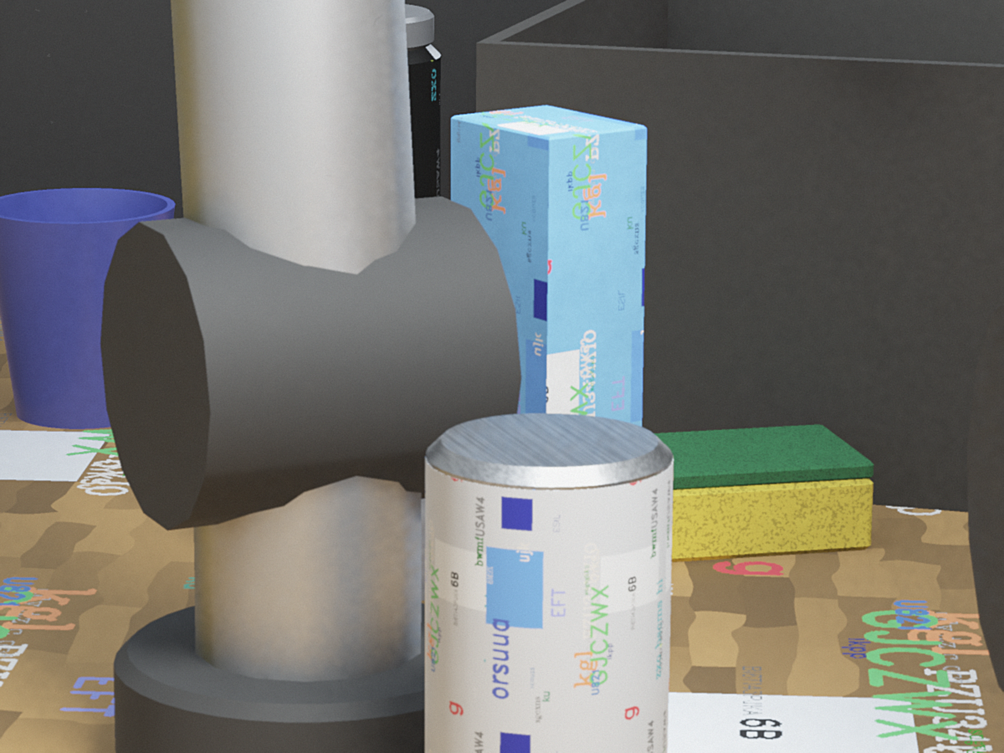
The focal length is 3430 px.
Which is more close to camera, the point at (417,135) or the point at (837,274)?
the point at (837,274)
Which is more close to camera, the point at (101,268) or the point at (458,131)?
the point at (458,131)
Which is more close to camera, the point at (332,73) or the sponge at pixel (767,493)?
the point at (332,73)
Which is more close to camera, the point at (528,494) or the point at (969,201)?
the point at (528,494)
